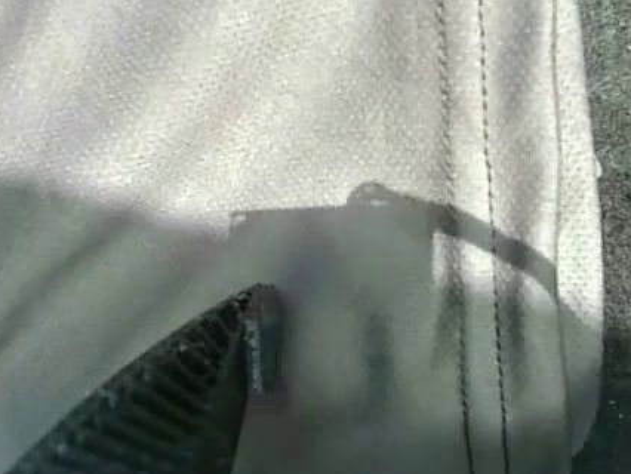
Estimate the distance that separates the point at column 519, row 11 and the point at column 513, row 160. Measure in inches. Round it.
1
So how far away from us is the point at column 267, row 138 in this picture? Measure in inches. Round it.
6
What is the depth value of the point at column 55, row 311? Measure in inches. Round it.
6
Please compute the straight-line distance between the point at column 267, row 138 and the point at column 600, row 37. Measure in inches. Round it.
3
For this image, is the point at column 519, row 11 less than 9 in away from the camera? True or false?
True
How far is the point at column 600, row 37 from me, looking through this camera? Measure in inches. Round it.
6
Estimate how far the point at column 39, row 134 lies from the point at column 298, row 148 in the physical scene. Measure in inches. Round it.
2
